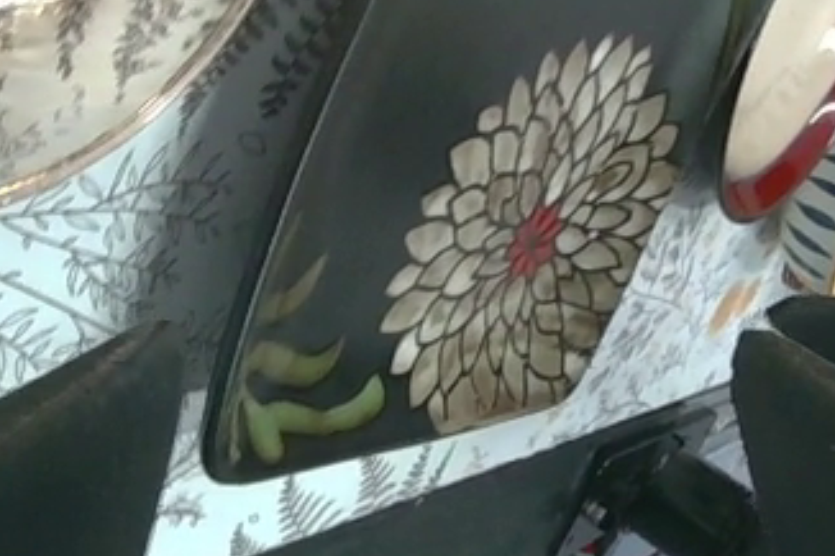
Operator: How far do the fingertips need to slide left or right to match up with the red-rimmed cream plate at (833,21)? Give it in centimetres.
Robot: right: 18.1 cm
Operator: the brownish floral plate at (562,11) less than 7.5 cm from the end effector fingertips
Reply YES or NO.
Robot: NO
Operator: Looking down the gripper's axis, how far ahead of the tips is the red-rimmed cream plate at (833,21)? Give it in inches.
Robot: 12.2 in
